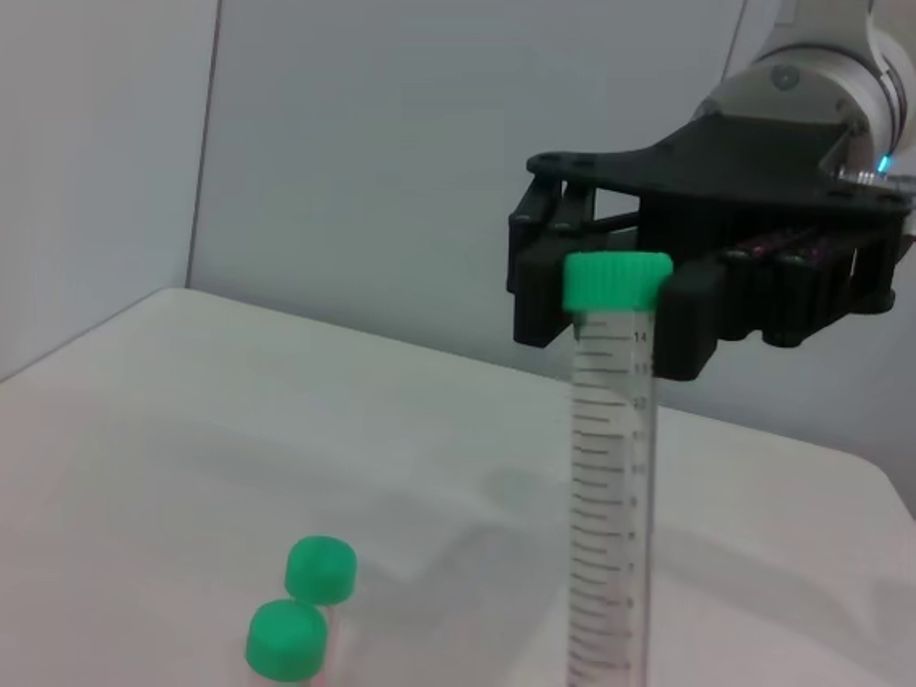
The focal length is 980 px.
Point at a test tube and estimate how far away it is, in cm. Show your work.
Pixel: (288, 634)
Opposite edges: (247, 643), (325, 643)
Size in the image = 325 − 247 = 78 px
True size ≈ 2.1 cm
Depth = focal length × true size / size in the image = 980 × 2.1 / 78 = 26.4 cm
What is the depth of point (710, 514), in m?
0.62
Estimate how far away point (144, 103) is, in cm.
67.8
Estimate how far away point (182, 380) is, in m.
0.66
